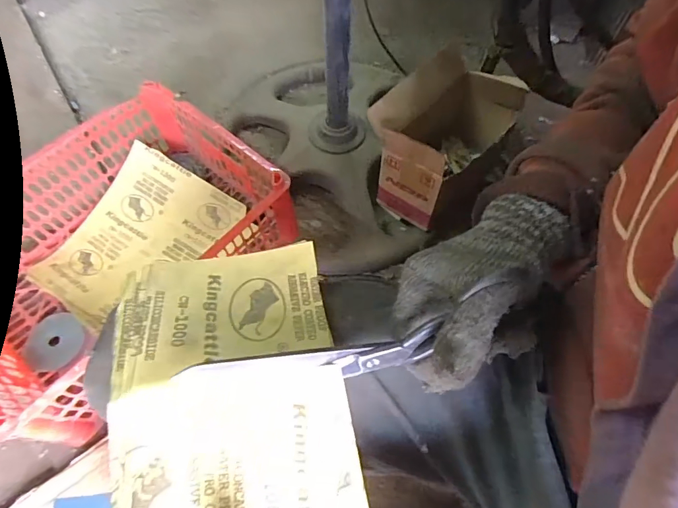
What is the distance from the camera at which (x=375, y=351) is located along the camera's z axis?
0.957ft

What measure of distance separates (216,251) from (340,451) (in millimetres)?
348

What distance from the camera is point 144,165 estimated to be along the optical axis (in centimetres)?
69.2

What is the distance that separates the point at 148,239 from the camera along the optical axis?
2.204 feet

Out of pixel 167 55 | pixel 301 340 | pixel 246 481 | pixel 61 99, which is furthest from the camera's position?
pixel 167 55

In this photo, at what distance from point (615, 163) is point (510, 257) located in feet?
0.328

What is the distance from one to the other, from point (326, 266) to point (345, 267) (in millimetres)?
32

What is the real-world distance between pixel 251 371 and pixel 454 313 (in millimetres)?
141

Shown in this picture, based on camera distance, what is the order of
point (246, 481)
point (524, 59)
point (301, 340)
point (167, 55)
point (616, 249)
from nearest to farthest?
point (616, 249) < point (246, 481) < point (301, 340) < point (524, 59) < point (167, 55)

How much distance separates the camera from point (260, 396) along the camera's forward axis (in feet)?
0.923

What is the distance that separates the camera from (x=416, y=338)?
29.0cm

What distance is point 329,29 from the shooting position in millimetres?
542

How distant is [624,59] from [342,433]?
1.100 feet

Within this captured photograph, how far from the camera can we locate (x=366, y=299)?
0.360 meters

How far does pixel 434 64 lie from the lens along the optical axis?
2.006 ft

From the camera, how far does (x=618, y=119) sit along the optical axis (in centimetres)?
30.1

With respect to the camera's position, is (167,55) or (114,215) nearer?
(114,215)

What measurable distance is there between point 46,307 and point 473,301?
2.068ft

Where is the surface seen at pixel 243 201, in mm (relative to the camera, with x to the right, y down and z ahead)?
(-161, -89, 710)

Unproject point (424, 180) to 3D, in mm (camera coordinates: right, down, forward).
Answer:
(122, -105, 597)

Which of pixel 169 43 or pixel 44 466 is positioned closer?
pixel 44 466

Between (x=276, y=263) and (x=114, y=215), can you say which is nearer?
(x=276, y=263)

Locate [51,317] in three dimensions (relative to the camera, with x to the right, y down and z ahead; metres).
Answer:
(-0.419, 0.092, 0.612)
